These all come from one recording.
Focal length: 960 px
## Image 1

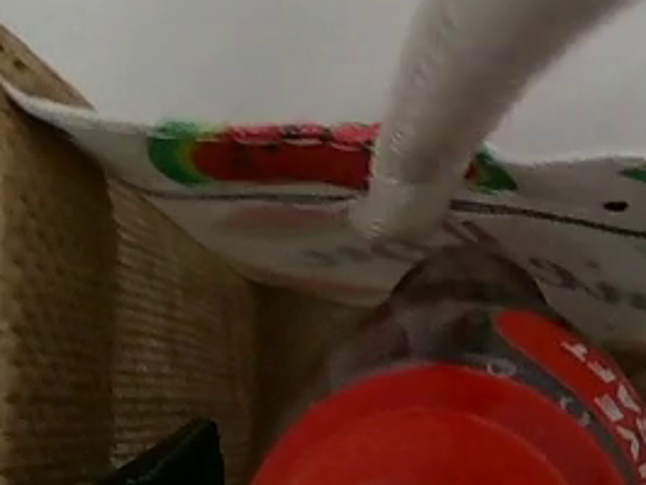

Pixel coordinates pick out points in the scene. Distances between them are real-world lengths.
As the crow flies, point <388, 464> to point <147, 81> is 8.7 in.
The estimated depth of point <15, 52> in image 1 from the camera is 4.7 in.
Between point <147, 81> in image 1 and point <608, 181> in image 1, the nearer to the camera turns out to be point <608, 181> in image 1.
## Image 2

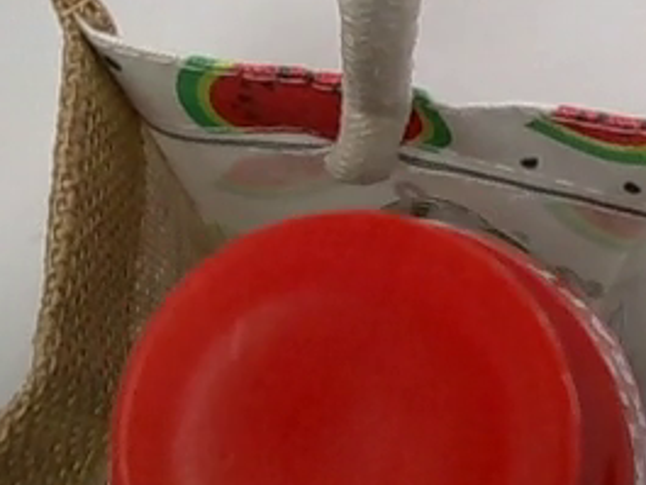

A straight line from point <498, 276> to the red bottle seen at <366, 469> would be 0.8 in long.
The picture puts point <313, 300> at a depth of 3.1 in.
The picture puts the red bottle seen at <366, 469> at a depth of 2.9 in.
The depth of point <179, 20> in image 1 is 11.5 in.
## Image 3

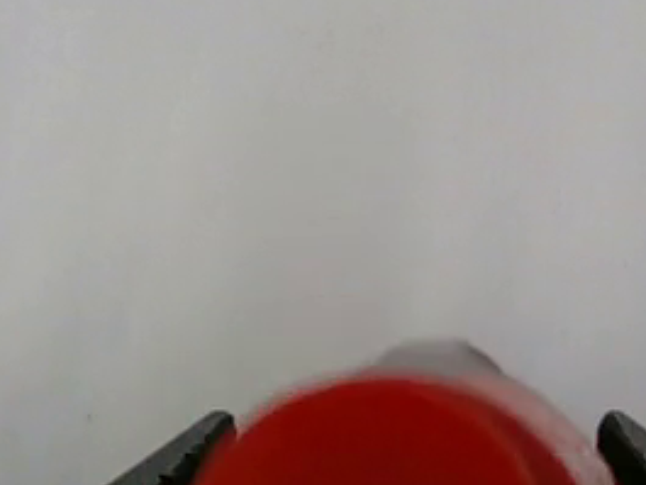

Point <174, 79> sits 12.5 in from the camera.
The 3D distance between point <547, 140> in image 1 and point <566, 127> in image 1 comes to 0.3 in.
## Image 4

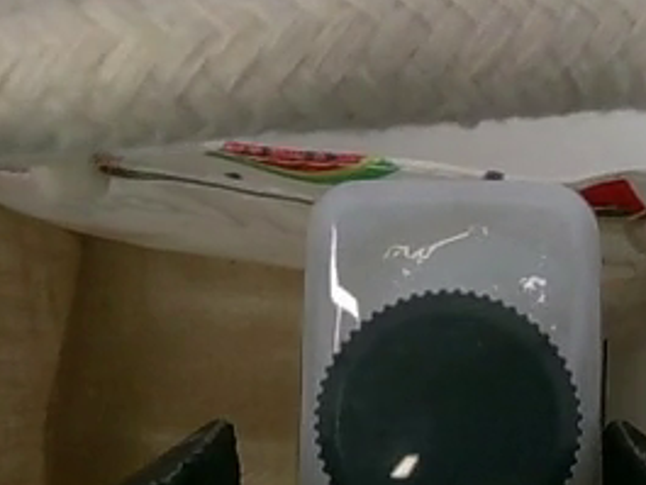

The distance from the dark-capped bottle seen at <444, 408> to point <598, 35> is 2.8 in.
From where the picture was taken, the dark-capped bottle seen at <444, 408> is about 4.8 in away.
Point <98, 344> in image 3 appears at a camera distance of 11.1 in.
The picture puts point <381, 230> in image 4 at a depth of 5.6 in.
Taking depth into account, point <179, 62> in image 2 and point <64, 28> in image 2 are 0.7 in apart.
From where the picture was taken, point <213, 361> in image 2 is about 3.1 in away.
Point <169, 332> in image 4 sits 11.9 in from the camera.
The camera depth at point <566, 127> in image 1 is 10.6 in.
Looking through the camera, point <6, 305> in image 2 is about 12.3 in away.
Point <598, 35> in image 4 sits 2.3 in from the camera.
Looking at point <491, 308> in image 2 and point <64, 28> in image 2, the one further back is point <64, 28> in image 2.
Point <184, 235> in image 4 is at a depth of 9.9 in.
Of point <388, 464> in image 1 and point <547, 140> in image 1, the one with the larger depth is point <547, 140> in image 1.
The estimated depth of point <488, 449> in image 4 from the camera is 4.7 in.
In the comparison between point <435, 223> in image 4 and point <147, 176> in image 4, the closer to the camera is point <435, 223> in image 4.
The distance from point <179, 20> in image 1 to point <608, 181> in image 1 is 7.8 in.
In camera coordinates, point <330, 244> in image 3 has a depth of 11.1 in.
